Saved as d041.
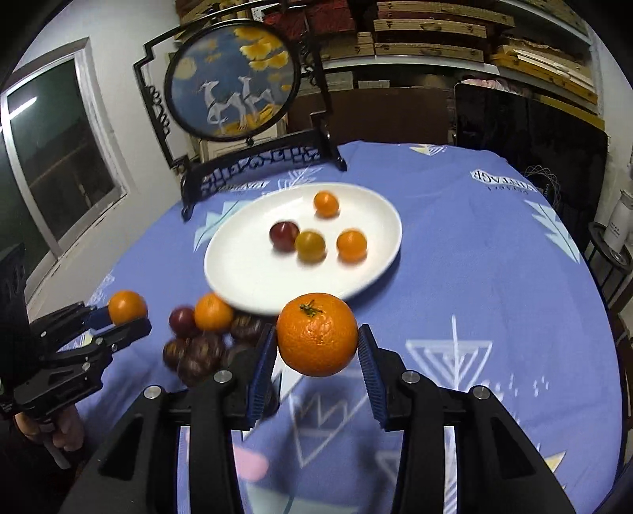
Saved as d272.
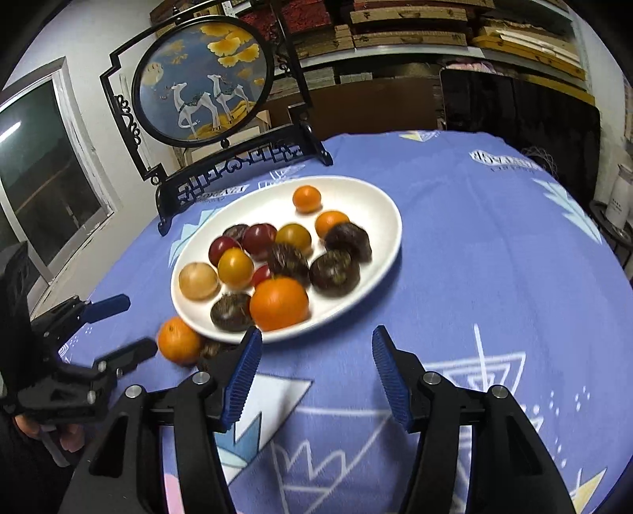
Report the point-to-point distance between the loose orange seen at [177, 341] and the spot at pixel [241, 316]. Approx. 6.4 centimetres
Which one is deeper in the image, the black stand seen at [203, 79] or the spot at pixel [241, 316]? The black stand seen at [203, 79]
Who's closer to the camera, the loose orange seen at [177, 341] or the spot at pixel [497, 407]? The spot at pixel [497, 407]
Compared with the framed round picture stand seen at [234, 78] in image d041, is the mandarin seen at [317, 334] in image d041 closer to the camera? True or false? True
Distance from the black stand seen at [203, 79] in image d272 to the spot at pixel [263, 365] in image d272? Approx. 51.4 centimetres
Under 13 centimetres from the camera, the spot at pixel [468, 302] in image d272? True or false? False
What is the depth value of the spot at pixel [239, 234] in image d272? Approx. 27.9 centimetres
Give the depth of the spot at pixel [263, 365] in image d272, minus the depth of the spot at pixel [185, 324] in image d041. -5.4 centimetres
